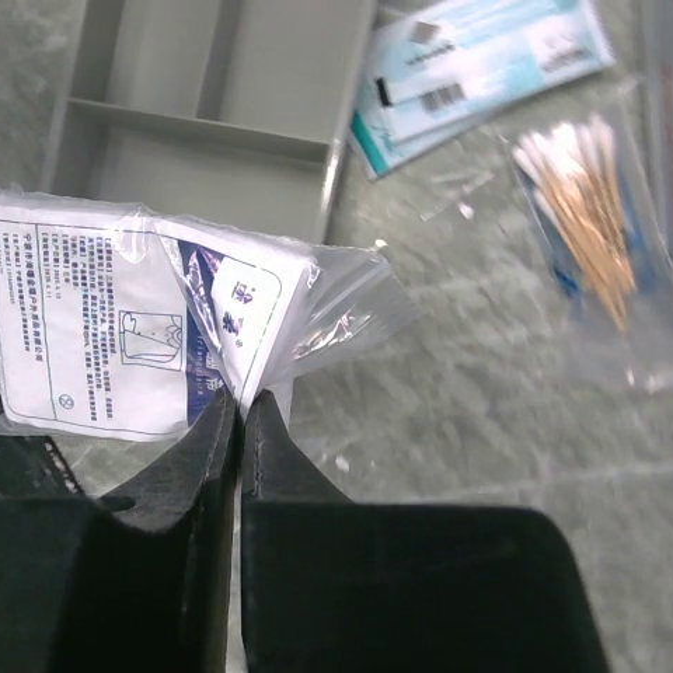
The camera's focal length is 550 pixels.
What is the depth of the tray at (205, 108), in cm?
27.0
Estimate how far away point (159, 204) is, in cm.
29.9
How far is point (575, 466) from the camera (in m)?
0.27
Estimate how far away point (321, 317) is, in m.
0.13
